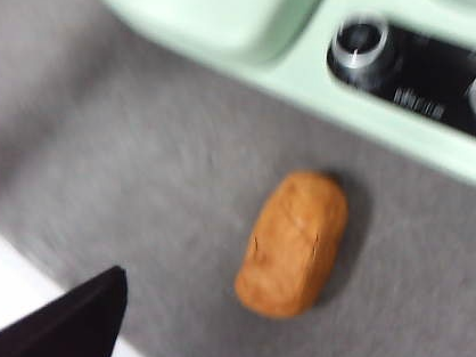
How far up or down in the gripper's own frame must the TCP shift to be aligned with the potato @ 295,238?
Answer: 3.2in down.
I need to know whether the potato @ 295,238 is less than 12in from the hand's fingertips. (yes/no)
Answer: Yes.
